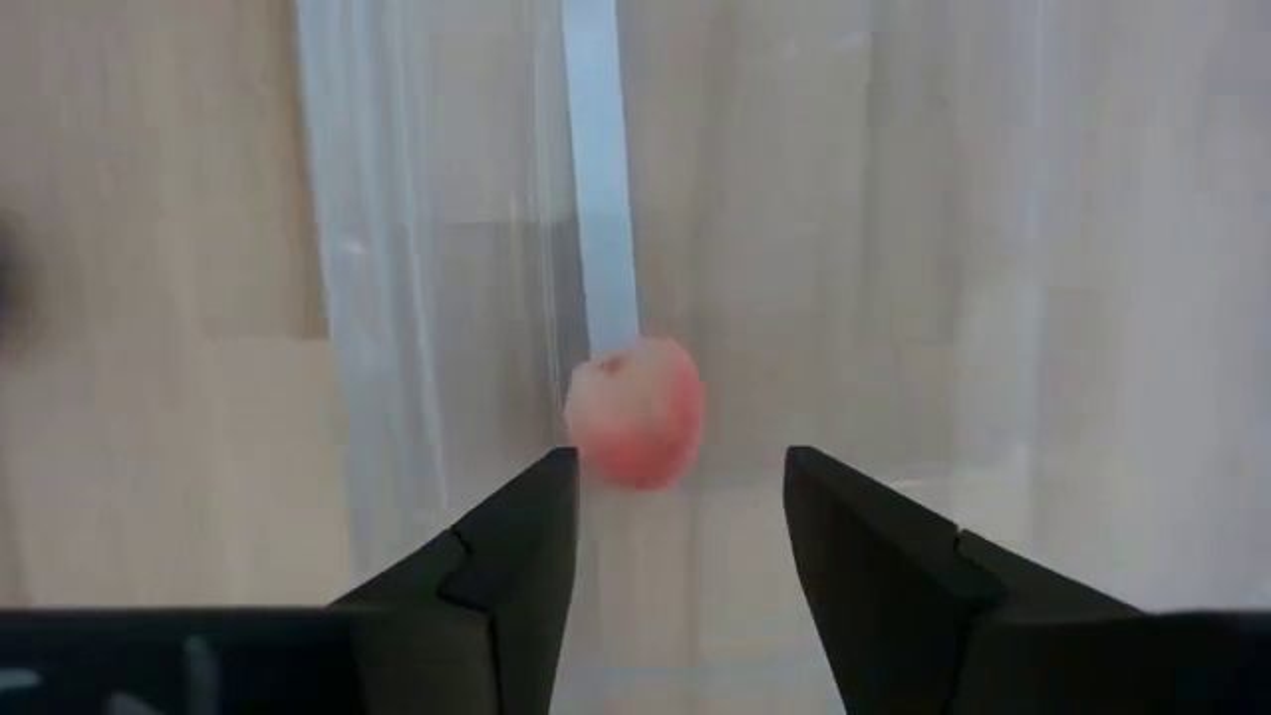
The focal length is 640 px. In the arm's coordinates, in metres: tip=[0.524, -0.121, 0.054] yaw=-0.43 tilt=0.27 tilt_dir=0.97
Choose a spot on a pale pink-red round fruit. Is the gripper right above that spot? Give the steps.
Pale pink-red round fruit: pixel (638, 390)
Where the gripper would land: (670, 426)
Offset right in the picture ~ -0.007 m
Offset up in the picture ~ 0.008 m
Picture right, in the arm's axes = (cos(yaw), sin(yaw)) = (cos(-0.43), sin(-0.43)) = (0.909, -0.417)
Picture up, in the arm's axes = (-sin(yaw), cos(yaw)) = (0.417, 0.909)
Move = offset right * picture right + offset up * picture up = -0.007 * (0.909, -0.417) + 0.008 * (0.417, 0.909) = (-0.003, 0.010) m
Goal = tip + move = (0.524, -0.121) + (-0.003, 0.010) = (0.521, -0.111) m
Distance to move = sqrt((-0.003)**2 + 0.010**2) = 0.010 m
Lined up (within 0.02 m)? 0.010 < 0.02, so yes
